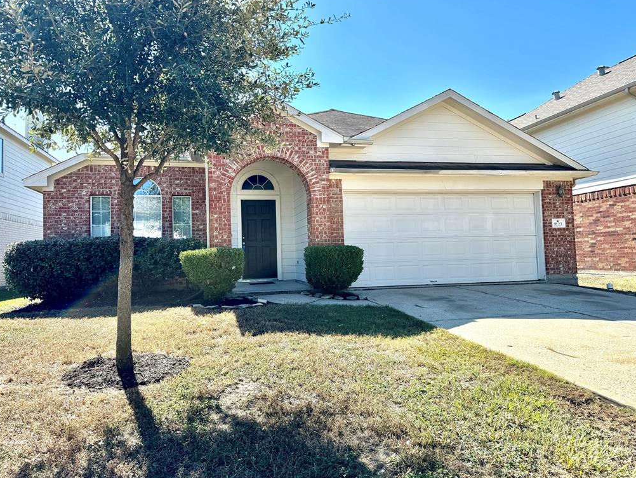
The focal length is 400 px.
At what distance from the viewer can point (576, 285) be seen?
411 inches

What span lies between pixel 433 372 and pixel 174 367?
2707mm

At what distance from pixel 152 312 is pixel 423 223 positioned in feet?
22.2

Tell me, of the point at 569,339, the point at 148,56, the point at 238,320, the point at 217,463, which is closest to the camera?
the point at 217,463

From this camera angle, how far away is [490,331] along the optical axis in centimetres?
548

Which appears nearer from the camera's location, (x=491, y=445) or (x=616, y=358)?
(x=491, y=445)

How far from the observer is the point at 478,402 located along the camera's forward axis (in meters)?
3.24

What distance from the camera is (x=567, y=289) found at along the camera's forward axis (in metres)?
9.45

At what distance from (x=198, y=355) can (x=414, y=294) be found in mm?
5470

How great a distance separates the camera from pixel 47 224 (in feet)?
34.5

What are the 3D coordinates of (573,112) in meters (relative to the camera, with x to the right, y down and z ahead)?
(9.16, -4.54, 14.31)

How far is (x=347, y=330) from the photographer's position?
18.2 feet

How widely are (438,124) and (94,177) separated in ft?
31.4

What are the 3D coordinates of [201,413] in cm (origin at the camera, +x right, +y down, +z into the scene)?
(-93, 139, 318)

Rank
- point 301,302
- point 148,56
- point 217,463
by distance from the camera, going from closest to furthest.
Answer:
point 217,463 < point 148,56 < point 301,302

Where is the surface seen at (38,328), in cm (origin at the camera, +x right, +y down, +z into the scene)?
(-446, 142, 633)

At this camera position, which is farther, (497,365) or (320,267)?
(320,267)

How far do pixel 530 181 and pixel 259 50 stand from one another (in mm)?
9114

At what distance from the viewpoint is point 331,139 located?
9.67 metres

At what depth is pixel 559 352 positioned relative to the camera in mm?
4522

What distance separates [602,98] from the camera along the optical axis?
1302cm

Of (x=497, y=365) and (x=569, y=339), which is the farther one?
(x=569, y=339)

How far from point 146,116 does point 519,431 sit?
13.6 feet
